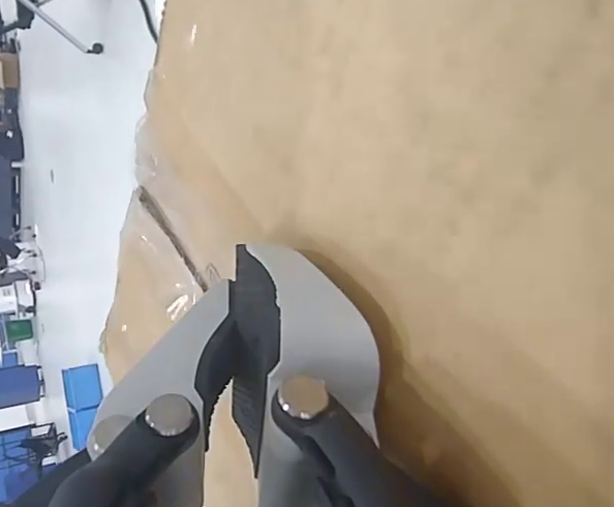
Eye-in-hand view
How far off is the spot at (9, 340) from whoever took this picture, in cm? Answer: 457.2 cm.
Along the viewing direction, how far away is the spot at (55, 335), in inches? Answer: 168.1 in.
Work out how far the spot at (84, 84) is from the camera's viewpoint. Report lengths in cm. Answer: 282.0 cm.
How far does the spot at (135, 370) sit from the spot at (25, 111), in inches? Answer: 188.7 in.
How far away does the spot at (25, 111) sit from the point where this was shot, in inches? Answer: 159.2 in.
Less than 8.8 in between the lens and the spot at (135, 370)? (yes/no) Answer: Yes.
